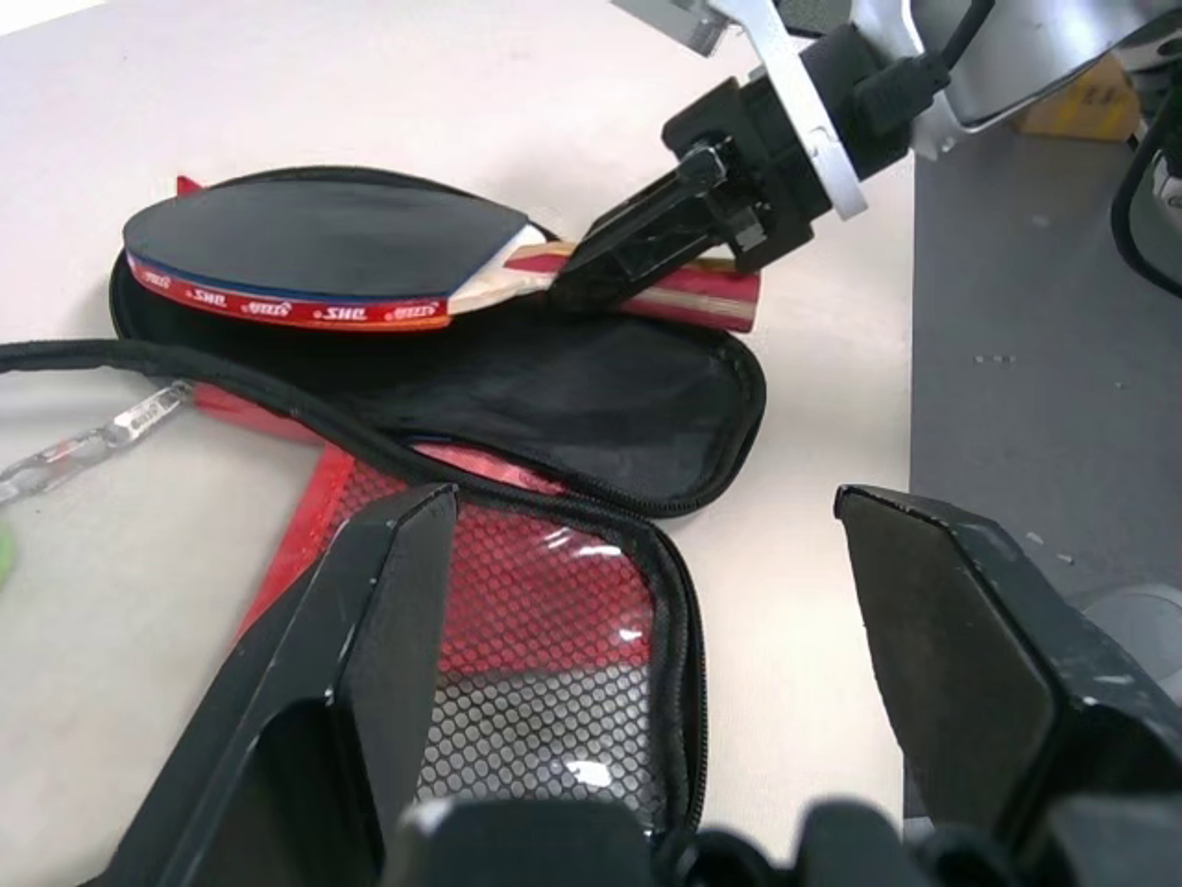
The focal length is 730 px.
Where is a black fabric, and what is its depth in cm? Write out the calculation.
Position in the image: (638, 411)
Edge pixels: (114, 326), (753, 435)
Size in the image = sqrt((753 - 114)**2 + (435 - 326)**2) = 648 px
True size ~ 23.8 cm
Distance from the camera = focal length * true size / size in the image = 730 * 23.8 / 648 = 26.8 cm
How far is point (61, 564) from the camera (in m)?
0.215
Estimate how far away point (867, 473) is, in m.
0.267
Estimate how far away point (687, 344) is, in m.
0.290
